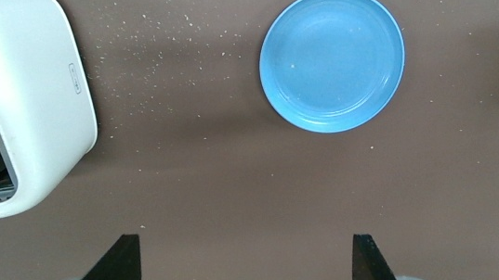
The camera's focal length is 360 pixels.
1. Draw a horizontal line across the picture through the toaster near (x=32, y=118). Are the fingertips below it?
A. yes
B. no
A
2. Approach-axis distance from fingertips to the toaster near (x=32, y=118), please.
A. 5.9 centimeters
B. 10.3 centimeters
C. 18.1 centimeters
C
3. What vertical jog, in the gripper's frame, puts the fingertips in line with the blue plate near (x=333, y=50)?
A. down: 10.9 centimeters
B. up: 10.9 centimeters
B
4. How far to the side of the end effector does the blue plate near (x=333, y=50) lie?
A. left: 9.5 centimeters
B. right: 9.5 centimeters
B
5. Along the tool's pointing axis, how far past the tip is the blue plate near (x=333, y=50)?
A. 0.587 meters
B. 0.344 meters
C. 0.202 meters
B
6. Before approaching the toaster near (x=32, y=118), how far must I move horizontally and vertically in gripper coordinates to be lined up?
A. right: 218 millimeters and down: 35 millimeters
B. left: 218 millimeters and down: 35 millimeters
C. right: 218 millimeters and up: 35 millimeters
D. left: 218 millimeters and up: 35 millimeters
D
